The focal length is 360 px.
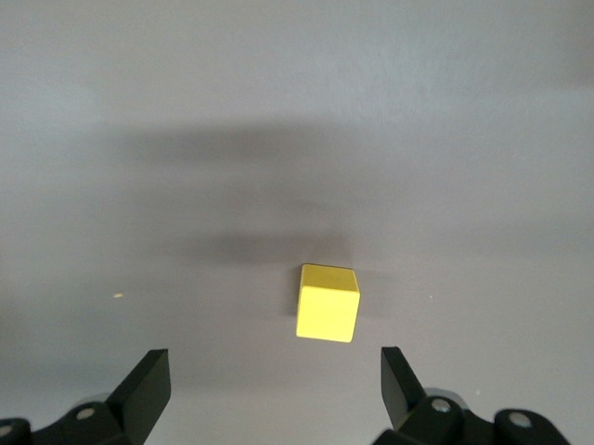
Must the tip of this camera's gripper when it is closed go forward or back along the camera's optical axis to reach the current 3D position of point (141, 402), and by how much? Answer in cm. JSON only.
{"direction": "back", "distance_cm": 4.1}

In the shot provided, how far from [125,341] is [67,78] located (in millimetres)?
256

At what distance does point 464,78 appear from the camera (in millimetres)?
282

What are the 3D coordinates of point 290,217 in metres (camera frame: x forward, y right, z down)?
(0.323, -0.008, -0.006)

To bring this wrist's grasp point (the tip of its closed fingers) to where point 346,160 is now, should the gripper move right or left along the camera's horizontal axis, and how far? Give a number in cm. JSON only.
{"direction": "right", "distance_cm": 5.1}

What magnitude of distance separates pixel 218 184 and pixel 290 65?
0.117m

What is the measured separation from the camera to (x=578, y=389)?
36.5cm

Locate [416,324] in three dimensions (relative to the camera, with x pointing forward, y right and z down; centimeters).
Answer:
(35.1, 11.5, 9.9)

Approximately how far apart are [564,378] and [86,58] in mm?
536

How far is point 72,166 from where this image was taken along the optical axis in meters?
0.318

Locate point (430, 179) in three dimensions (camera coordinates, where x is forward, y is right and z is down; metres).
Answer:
(0.307, 0.112, -0.038)

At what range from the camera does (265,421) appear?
395 mm

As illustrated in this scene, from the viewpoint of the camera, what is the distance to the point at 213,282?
346 mm

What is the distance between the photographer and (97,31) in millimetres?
283

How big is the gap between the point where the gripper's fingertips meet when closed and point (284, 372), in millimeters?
231

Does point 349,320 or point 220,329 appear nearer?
point 349,320

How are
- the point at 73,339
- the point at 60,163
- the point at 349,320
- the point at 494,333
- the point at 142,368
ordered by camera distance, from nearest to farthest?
the point at 142,368 < the point at 349,320 < the point at 60,163 < the point at 494,333 < the point at 73,339

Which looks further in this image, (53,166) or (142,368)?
(53,166)

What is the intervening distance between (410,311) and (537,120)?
7.78 inches

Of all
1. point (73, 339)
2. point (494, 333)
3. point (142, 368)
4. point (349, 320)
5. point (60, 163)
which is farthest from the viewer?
point (73, 339)

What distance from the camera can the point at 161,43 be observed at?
0.284 meters

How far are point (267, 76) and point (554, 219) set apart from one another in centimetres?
27.6

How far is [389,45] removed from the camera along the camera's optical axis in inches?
10.93

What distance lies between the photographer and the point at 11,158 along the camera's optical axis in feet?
1.041

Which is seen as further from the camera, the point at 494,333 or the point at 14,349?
the point at 14,349

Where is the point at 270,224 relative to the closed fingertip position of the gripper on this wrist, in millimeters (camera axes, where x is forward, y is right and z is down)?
(163, -15, -59)

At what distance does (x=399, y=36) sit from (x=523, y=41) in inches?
3.74
